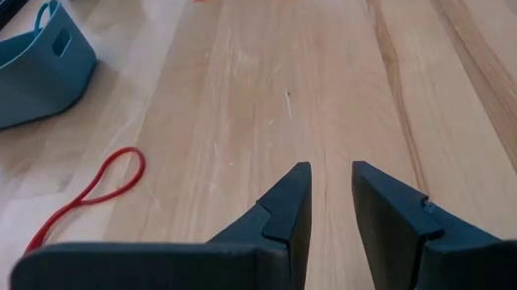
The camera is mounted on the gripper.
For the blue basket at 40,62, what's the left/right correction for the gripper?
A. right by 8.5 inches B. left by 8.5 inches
B. left by 8.5 inches

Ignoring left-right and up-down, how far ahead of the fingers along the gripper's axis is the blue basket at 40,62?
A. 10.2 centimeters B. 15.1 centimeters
B. 15.1 centimeters

